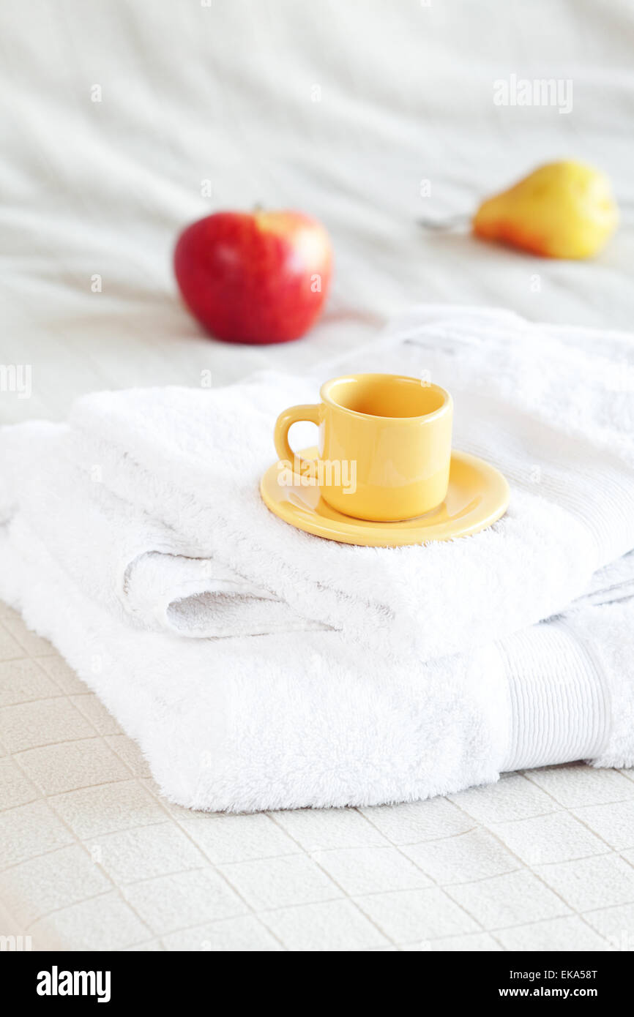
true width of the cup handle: 0.8 inches
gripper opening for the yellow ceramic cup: 3.3 inches
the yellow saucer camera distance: 30.5 inches
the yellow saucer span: 4.5 inches
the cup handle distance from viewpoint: 31.8 inches
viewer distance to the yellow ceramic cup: 30.3 inches
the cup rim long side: 2.5 inches
